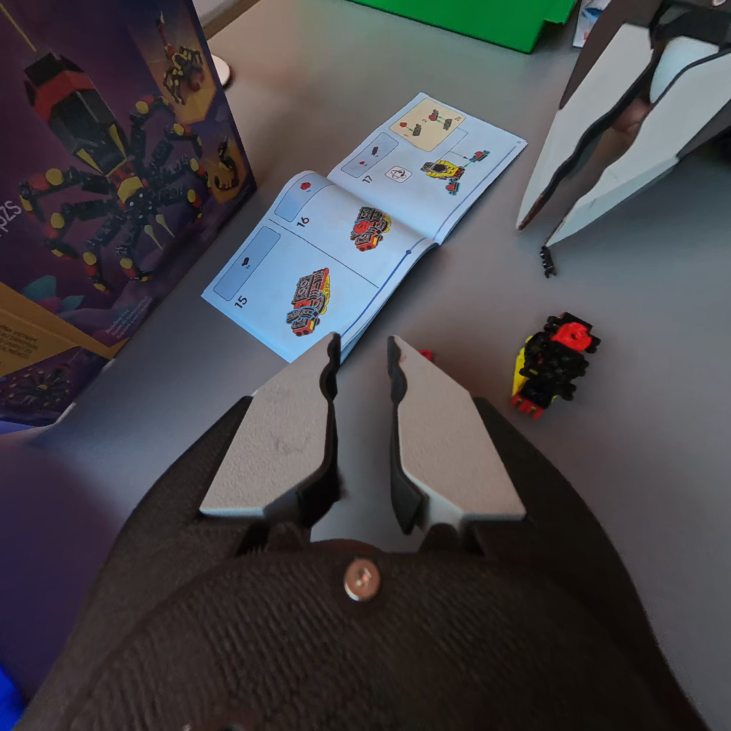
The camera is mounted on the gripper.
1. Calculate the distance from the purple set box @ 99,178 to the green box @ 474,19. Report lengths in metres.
0.364m
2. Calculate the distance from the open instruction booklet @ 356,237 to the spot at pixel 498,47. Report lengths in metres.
0.287m
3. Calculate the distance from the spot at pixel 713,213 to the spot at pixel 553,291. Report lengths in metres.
0.148m
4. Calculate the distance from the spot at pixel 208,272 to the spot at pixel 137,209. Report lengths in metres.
0.053m
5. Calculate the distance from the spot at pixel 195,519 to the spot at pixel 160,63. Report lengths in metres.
0.193m
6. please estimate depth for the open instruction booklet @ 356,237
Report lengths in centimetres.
19.1cm
